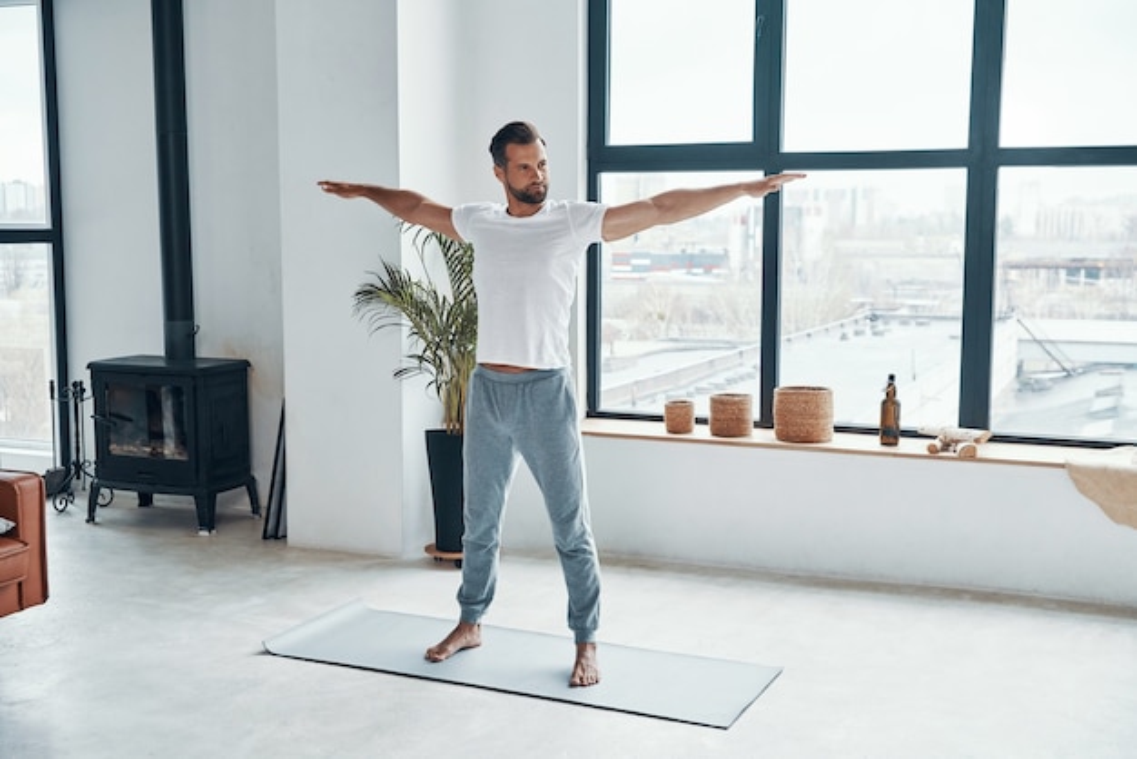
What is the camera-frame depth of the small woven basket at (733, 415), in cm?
536.3
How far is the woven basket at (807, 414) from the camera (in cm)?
521.1
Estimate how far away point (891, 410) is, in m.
5.137
